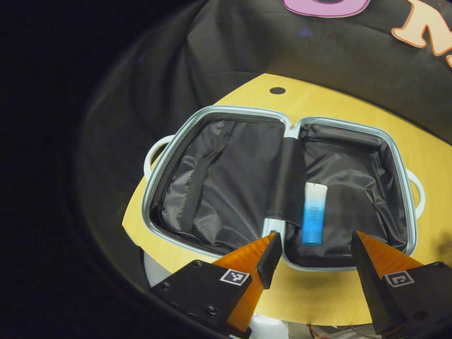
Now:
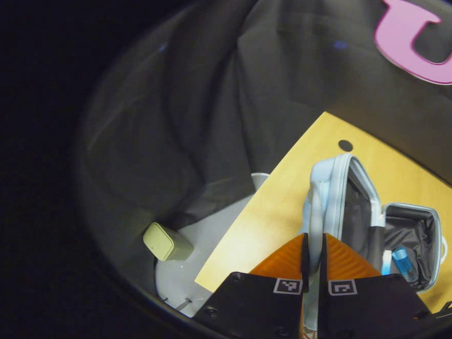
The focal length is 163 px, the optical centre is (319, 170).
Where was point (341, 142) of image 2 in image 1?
[272, 89]
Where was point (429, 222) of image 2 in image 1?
[384, 151]
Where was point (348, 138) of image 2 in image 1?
[282, 86]
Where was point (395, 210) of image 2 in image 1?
[322, 130]
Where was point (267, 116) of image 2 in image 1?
[218, 92]
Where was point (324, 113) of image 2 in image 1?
[264, 74]
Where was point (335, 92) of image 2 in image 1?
[266, 53]
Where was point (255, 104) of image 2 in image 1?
[207, 82]
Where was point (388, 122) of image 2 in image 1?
[320, 65]
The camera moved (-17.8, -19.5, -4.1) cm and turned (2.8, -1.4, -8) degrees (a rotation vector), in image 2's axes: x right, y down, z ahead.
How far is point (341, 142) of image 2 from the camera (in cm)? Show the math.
Same point in image 1: (272, 89)
Lens distortion: too large to triangulate
Estimated depth ~ 55.1 cm
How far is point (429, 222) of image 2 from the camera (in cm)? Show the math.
Same point in image 1: (384, 151)
Lens distortion: too large to triangulate
Estimated depth ~ 40.2 cm
